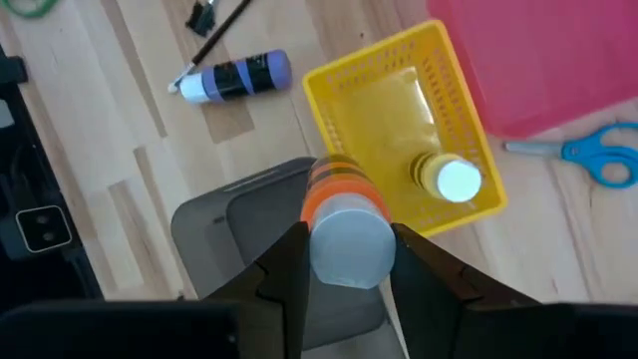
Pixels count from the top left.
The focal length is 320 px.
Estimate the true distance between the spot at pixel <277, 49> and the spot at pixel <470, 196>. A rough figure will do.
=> 9 inches
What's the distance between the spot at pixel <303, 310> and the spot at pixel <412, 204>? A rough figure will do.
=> 9 inches
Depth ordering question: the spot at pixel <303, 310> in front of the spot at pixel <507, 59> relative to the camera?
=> yes
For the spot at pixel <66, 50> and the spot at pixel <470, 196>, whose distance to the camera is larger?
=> the spot at pixel <66, 50>
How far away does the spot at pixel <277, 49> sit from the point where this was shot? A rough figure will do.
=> 12 inches
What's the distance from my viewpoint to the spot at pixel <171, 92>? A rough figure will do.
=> 13 inches
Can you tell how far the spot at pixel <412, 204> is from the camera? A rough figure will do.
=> 12 inches
